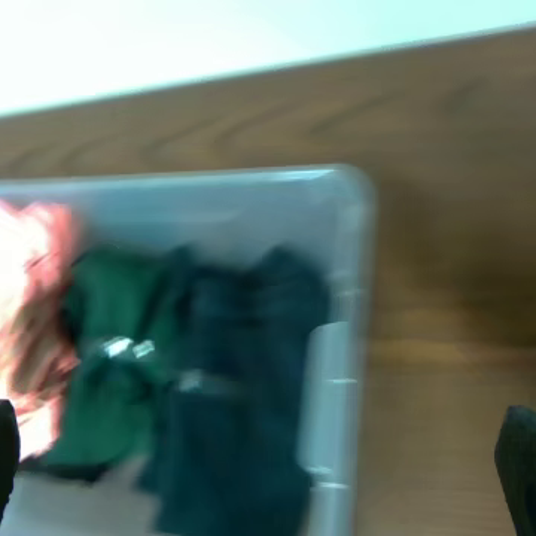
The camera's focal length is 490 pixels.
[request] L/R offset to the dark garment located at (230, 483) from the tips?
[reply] 19 millimeters to the left
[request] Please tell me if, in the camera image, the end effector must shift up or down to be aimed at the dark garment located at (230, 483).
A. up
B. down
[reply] B. down
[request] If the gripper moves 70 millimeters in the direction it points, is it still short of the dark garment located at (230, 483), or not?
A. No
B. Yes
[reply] B. Yes
